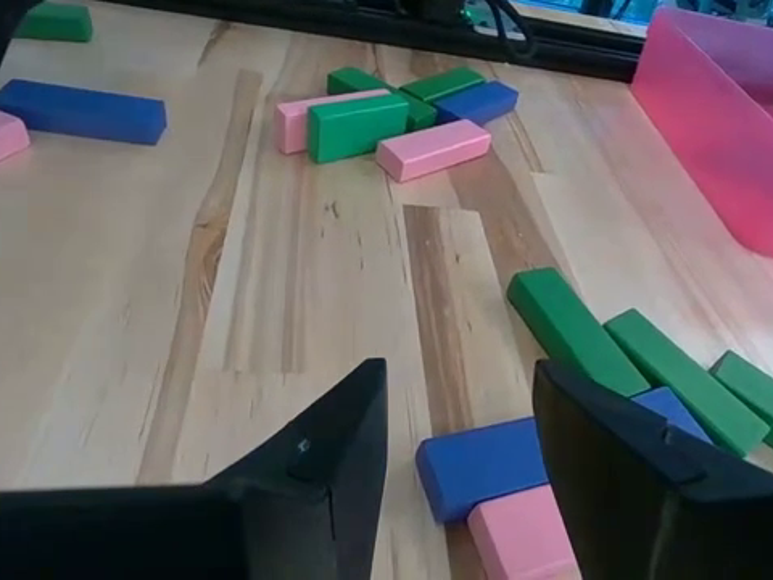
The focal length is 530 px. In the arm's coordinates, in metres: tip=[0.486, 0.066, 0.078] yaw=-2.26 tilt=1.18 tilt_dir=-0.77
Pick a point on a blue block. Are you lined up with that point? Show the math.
Blue block: pixel (487, 468)
Where the gripper would land if it went straight down: (411, 538)
Offset right in the picture: about 0.022 m
Offset up in the picture: about 0.018 m
Picture right, in the arm's axes = (cos(yaw), sin(yaw)) = (cos(-2.26), sin(-2.26)) = (-0.636, -0.772)
Picture up, in the arm's axes = (-sin(yaw), cos(yaw)) = (0.772, -0.636)
Move = offset right * picture right + offset up * picture up = 0.022 * (-0.636, -0.772) + 0.018 * (0.772, -0.636) = (0.000, -0.028) m
New position = tip + move = (0.486, 0.066) + (0.000, -0.028) = (0.486, 0.038) m
Distance to move = sqrt(0.000^2 + (-0.028)^2) = 0.028 m
Lined up (within 0.02 m)? 0.028 >= 0.02, so no
